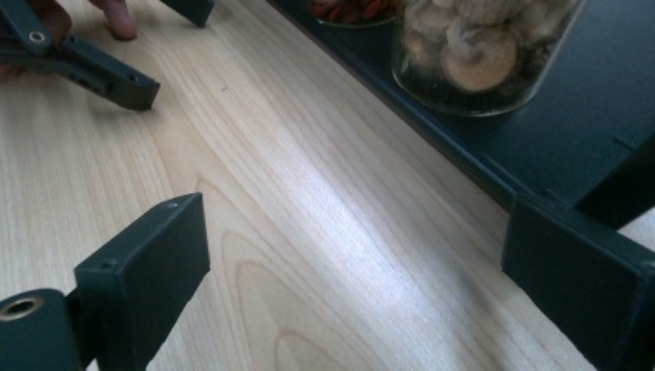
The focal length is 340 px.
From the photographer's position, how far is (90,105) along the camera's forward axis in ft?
0.599

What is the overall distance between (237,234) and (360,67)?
9.1cm

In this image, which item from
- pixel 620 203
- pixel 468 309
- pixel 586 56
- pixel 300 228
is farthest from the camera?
pixel 586 56

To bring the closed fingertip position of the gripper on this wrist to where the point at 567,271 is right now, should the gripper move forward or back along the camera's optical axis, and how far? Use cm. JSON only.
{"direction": "back", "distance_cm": 4.3}

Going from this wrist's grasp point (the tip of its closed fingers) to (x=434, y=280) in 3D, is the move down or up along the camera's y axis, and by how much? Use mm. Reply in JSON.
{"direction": "down", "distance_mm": 26}

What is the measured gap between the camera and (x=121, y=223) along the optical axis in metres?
0.138

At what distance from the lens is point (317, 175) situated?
0.143 meters

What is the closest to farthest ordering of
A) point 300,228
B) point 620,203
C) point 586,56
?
point 620,203 < point 300,228 < point 586,56

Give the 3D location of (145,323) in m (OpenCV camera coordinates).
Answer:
(-0.034, 0.026, 0.064)

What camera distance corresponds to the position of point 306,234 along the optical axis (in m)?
0.128

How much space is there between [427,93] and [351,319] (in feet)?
0.303

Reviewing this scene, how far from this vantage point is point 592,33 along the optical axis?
0.161 metres

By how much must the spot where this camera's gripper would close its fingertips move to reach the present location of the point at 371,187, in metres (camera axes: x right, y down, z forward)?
(0.009, -0.005, 0.025)

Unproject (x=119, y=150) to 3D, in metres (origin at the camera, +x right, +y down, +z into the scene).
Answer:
(-0.100, -0.017, 0.162)

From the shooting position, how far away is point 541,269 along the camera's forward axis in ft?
0.252

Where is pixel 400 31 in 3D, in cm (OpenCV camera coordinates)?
(3.0, -6.2, 13.5)

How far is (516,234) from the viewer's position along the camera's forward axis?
84 mm

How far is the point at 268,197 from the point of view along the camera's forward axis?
0.139 m

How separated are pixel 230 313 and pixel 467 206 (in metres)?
0.094

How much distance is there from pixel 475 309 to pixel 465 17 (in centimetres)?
9.5

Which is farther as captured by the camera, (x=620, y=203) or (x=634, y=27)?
(x=634, y=27)

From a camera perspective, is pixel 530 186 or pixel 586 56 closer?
pixel 530 186

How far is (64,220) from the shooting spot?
141 millimetres

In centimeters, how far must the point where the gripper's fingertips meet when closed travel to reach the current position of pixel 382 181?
3.0

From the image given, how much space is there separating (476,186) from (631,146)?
0.054 metres

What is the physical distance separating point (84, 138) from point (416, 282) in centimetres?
17.3
